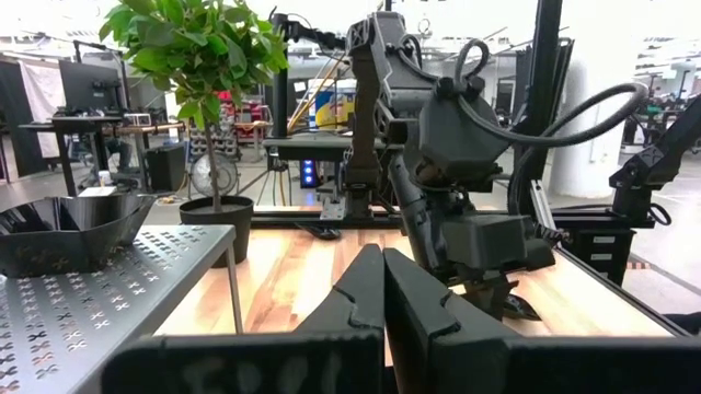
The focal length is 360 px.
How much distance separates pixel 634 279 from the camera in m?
2.075

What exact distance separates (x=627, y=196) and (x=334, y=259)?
73.6cm

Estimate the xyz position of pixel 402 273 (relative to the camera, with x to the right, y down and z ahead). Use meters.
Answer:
(0.012, 0.017, 0.085)

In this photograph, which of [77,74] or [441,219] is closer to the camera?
[441,219]

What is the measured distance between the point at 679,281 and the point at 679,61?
10.096 ft

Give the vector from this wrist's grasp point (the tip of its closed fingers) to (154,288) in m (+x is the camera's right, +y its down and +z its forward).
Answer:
(-0.138, 0.038, 0.117)

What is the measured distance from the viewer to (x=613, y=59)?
3350mm

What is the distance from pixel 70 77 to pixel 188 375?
454.2 cm

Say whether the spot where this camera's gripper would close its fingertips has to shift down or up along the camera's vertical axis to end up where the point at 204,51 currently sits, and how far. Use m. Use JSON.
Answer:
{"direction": "up", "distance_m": 0.217}

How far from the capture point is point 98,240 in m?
0.252

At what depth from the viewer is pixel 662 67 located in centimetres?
384.8

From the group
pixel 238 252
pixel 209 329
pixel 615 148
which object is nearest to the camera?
pixel 209 329

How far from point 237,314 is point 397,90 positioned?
265 mm

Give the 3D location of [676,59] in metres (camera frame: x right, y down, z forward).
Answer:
(3.469, -1.512, 3.777)

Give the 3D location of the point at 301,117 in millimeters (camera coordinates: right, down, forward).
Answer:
(-208, -332, 1426)

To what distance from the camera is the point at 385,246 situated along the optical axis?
2.265 feet

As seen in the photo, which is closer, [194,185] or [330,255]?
[330,255]

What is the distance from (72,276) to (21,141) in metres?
5.119

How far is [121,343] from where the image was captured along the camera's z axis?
17.3 cm

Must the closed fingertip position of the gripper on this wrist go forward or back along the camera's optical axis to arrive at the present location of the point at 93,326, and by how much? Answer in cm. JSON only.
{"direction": "forward", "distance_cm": 7.6}

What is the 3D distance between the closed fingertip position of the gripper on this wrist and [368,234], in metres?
0.641

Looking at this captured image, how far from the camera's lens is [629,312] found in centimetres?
46.1

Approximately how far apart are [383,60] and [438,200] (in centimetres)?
14.4

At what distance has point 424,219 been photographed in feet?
1.020

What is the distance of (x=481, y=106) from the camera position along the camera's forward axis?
0.888 feet

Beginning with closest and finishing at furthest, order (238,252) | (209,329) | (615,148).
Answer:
(209,329), (238,252), (615,148)

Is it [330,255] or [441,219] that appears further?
[330,255]
